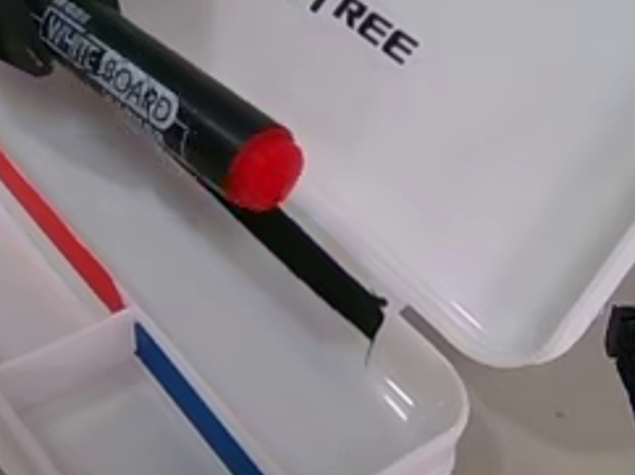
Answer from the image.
After the lid at [502, 69] and the red marker at [240, 153] trade places, the red marker at [240, 153] ends up on which side of where it started in the image, right or left?
[A] left
[B] right
[B]
To push the red marker at [240, 153] away from the lid at [502, 69], which side of the red marker at [240, 153] does my hand go on, left or right, from the camera's view?
[A] right
[B] left
[A]
If pixels are streamed from the bottom row upward, does the lid at [502, 69] arrive before the red marker at [240, 153]?
[A] no
[B] yes
[A]
